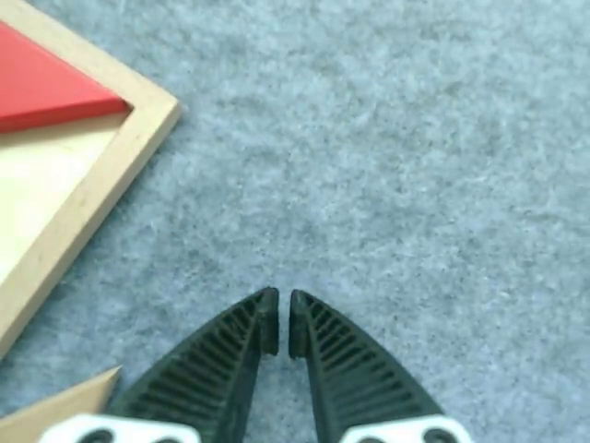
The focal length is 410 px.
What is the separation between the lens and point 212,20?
14.3cm

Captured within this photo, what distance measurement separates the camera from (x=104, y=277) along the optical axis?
12.7cm

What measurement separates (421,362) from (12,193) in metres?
0.14

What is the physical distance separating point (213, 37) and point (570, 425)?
0.580 ft

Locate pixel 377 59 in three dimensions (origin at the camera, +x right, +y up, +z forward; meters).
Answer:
(0.025, 0.058, 0.148)

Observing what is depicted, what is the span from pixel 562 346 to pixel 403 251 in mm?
63

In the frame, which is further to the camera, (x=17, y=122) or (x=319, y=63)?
(x=319, y=63)

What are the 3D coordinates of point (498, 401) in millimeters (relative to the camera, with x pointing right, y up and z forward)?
(63, -59, 136)

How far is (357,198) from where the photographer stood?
0.14 m

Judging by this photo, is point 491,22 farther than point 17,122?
Yes

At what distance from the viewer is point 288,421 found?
12.7 cm

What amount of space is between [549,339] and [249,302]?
103mm

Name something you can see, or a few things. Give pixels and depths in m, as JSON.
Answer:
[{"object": "tray", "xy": [139, 121], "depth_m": 0.127}]

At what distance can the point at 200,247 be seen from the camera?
0.13 metres

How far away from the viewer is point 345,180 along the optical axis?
0.14 meters

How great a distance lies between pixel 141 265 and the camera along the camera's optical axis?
0.421ft

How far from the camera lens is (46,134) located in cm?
12.8
